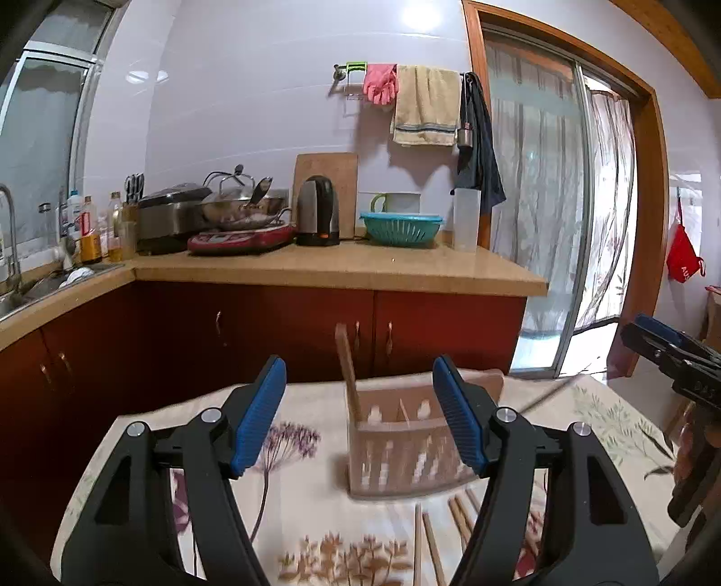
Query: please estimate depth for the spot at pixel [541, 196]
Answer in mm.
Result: 1185 millimeters or so.
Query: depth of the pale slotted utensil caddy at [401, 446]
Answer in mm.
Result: 234 millimeters or so.
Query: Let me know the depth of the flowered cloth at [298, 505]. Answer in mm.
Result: The flowered cloth at [298, 505] sits about 255 millimeters away.
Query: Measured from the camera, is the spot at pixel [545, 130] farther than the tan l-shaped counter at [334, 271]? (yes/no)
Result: yes
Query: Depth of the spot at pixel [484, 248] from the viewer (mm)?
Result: It's about 1072 millimeters away.
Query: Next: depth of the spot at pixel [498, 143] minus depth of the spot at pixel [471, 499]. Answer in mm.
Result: Something like 887 millimeters.
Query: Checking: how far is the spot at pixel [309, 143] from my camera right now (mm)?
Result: About 1031 millimeters.
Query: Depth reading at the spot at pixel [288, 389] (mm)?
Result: 506 millimeters, roughly.
